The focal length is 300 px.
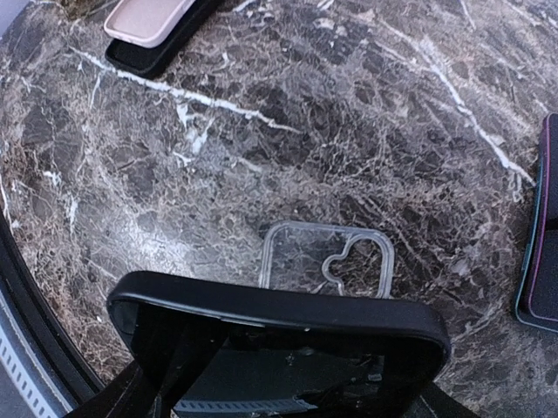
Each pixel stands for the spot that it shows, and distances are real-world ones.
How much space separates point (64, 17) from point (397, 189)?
426 millimetres

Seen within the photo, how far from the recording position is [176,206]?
0.643 ft

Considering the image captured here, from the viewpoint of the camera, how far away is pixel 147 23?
0.210 m

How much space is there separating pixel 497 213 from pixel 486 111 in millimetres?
76

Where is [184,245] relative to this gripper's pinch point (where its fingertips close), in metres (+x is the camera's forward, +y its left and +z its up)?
(0.097, 0.058, 0.029)

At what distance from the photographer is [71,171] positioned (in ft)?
0.714

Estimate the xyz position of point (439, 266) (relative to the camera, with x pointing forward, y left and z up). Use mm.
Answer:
(164, -105, -35)

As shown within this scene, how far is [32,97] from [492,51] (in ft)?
1.503

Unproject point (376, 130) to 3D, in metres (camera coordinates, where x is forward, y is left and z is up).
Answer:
(0.182, -0.069, 0.052)

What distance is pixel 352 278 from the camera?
172mm

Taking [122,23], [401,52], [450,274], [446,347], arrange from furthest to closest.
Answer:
[122,23] → [401,52] → [450,274] → [446,347]

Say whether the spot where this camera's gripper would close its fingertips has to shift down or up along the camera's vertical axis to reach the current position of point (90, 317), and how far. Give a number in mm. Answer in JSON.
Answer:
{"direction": "down", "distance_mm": 33}

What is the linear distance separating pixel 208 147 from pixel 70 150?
13.9cm

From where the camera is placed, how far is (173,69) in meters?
0.215

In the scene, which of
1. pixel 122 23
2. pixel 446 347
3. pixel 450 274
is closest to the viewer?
pixel 446 347

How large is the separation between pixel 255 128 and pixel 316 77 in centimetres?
5.7

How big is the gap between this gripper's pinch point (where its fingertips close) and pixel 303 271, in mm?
87

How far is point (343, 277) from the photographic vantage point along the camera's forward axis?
0.173 m

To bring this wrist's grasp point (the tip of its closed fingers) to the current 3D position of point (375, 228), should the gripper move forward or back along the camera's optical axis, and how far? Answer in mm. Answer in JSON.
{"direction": "forward", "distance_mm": 80}

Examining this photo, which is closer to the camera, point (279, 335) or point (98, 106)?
point (279, 335)

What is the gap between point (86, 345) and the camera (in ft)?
0.631

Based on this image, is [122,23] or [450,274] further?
[122,23]

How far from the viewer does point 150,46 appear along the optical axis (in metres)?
0.209

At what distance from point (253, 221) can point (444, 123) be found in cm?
14.6

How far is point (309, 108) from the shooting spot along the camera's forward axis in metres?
0.192

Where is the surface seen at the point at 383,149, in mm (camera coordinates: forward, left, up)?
(180, -72, 39)

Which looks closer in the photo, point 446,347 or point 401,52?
point 446,347
